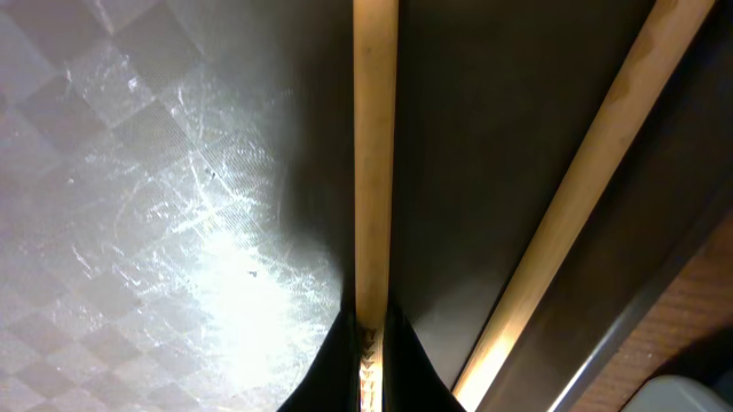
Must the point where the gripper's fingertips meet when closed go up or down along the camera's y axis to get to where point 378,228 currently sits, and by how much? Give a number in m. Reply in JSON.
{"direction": "up", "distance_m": 0.030}

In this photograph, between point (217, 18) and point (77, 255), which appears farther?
point (77, 255)

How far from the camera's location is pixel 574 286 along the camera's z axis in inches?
3.69

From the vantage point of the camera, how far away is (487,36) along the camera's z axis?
67 mm

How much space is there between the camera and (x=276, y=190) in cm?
8.1

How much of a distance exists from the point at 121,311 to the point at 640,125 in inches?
4.91

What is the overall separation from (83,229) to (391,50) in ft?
0.258

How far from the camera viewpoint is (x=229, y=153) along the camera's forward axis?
0.077 meters

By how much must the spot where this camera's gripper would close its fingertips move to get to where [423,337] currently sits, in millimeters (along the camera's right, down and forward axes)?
(16, 1, 4)

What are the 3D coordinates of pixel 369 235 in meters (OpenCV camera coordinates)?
(0.001, 0.007, 0.081)

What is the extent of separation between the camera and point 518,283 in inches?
3.49

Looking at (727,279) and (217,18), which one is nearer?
(217,18)

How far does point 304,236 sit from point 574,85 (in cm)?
6.4

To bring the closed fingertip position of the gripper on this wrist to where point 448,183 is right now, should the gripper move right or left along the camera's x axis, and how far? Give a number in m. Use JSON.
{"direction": "right", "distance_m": 0.019}

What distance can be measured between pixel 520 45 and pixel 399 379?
6.3 centimetres

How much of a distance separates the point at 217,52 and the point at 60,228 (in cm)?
5.6

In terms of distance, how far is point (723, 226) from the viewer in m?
0.089

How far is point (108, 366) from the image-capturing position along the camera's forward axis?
0.103m

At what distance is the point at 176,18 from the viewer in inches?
2.60

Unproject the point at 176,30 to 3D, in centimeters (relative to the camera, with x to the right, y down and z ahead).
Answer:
(-3.4, -3.2, 6.7)

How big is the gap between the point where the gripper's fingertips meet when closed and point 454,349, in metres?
0.026

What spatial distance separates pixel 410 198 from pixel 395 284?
0.077ft

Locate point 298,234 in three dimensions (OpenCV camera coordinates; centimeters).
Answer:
(-1.5, 0.7, 8.6)

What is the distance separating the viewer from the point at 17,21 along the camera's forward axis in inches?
2.59
